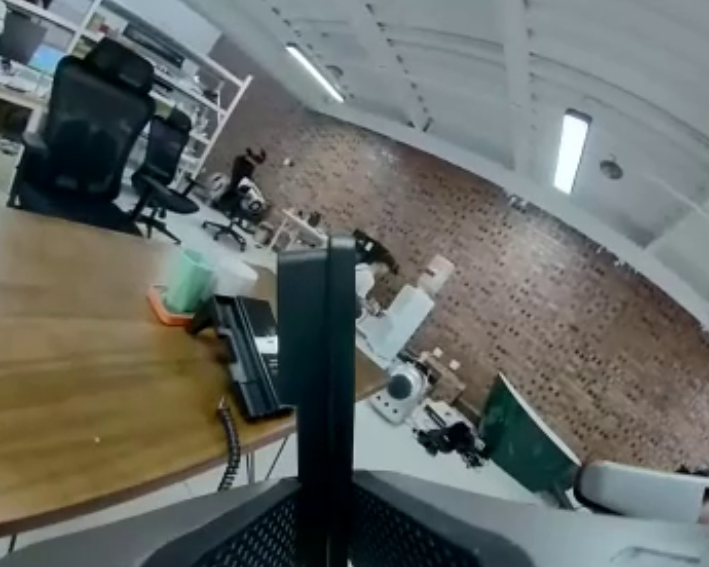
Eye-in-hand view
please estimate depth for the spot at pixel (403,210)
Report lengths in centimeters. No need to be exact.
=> 368
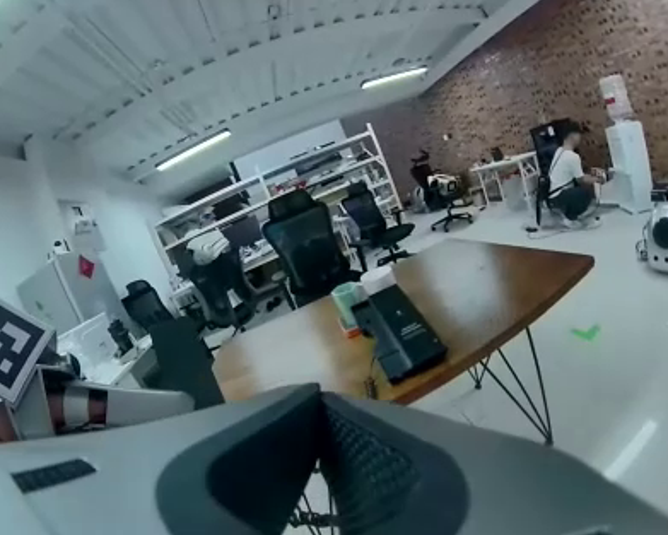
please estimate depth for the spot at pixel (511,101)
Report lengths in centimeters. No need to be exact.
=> 259
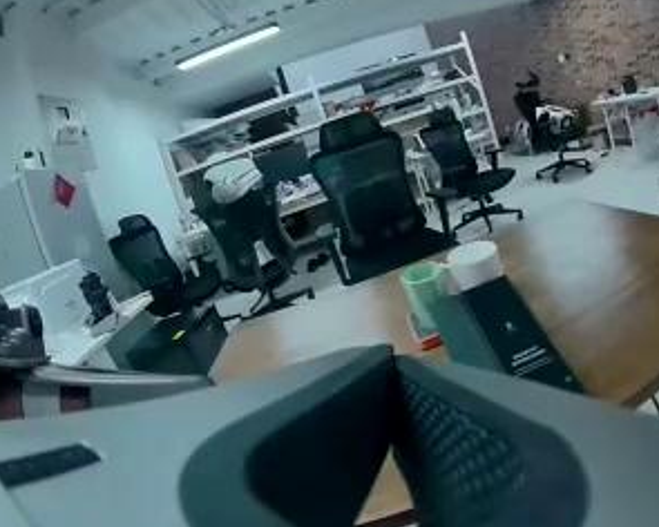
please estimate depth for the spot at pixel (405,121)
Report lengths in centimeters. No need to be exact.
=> 317
